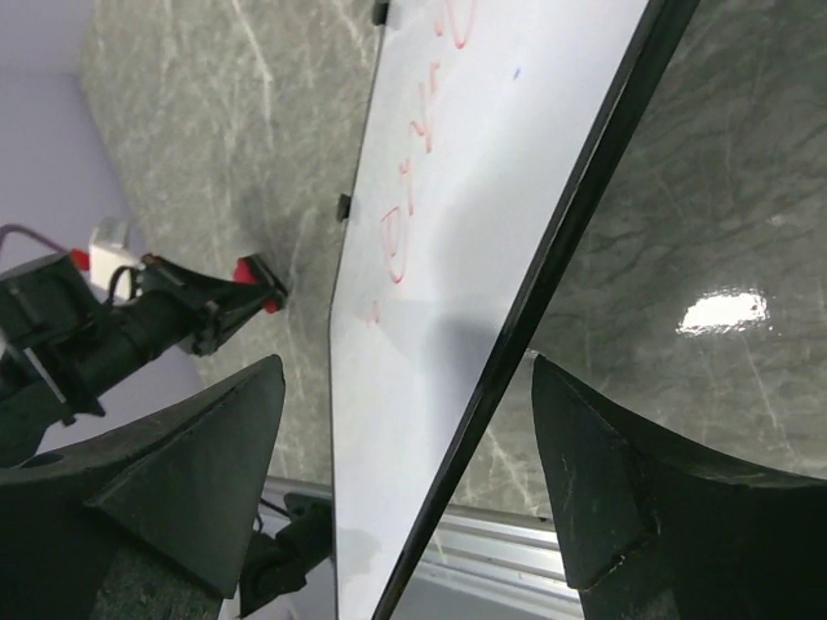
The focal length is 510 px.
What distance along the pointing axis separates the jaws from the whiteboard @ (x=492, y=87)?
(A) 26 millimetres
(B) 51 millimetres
B
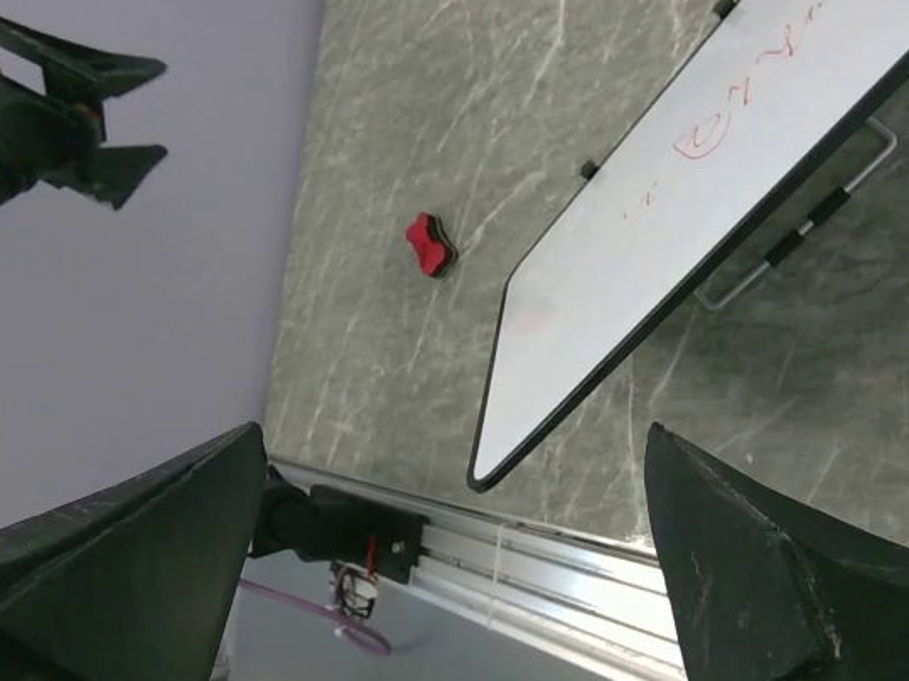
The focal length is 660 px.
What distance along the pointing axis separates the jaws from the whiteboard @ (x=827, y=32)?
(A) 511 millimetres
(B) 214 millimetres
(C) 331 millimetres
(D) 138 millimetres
B
